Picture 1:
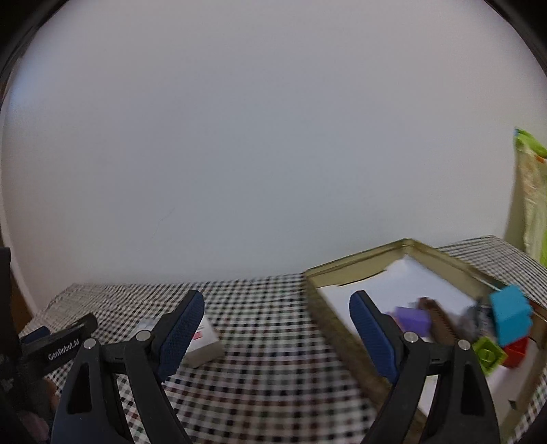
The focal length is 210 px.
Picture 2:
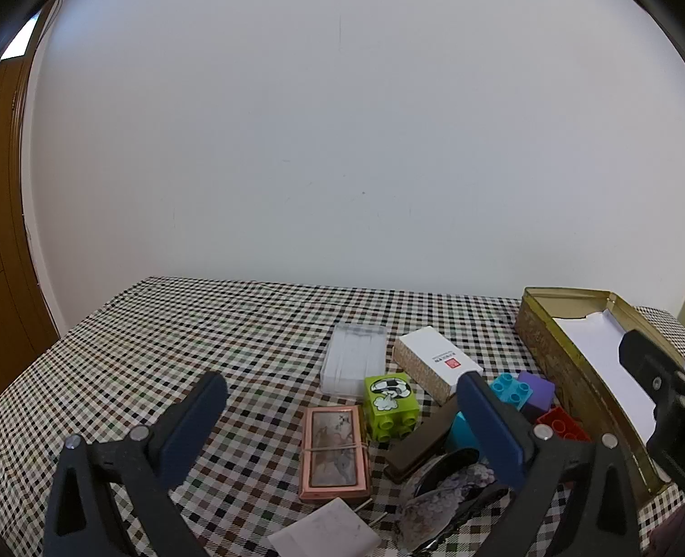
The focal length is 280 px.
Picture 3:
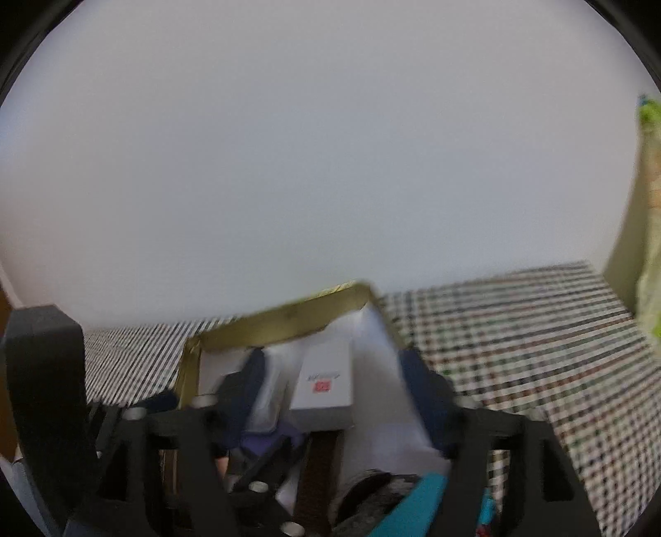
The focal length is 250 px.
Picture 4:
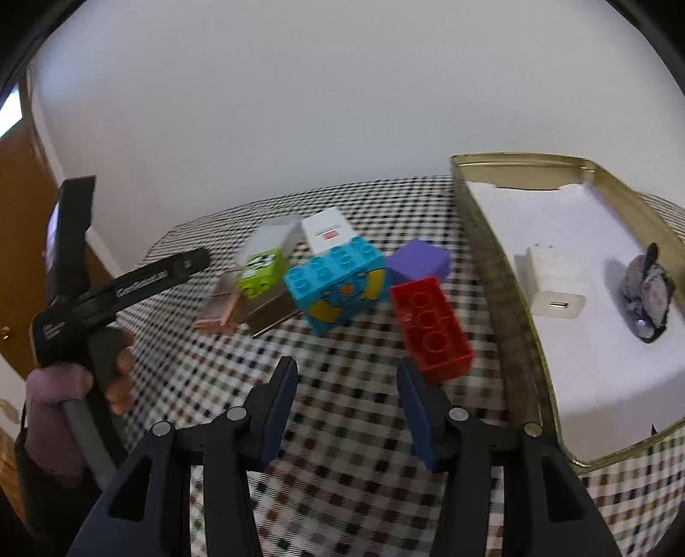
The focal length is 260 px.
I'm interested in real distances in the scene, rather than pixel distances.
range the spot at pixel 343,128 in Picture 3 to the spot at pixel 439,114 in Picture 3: 87 millimeters.
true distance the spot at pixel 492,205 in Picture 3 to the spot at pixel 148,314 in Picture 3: 501 millimeters.
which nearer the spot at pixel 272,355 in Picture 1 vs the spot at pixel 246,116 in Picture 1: The spot at pixel 272,355 in Picture 1.
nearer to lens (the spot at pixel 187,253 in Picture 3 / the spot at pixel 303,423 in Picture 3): The spot at pixel 303,423 in Picture 3.
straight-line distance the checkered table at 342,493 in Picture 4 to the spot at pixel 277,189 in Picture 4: 430 millimeters.
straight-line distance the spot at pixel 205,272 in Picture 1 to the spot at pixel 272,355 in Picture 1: 194 millimeters.
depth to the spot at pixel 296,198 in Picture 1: 303 millimeters.
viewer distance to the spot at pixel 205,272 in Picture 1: 340 millimeters.
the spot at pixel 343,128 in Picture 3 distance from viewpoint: 189 millimeters.
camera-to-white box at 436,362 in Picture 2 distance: 206 millimeters.
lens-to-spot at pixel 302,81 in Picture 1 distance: 242 millimeters.
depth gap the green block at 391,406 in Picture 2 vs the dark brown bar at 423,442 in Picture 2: 21 millimeters.
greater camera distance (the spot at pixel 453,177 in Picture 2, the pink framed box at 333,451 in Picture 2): The spot at pixel 453,177 in Picture 2.
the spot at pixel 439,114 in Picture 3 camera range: 173 millimeters.
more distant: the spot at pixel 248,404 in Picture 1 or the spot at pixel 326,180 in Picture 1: The spot at pixel 326,180 in Picture 1.
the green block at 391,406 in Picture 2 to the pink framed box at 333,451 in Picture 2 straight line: 47 millimeters.
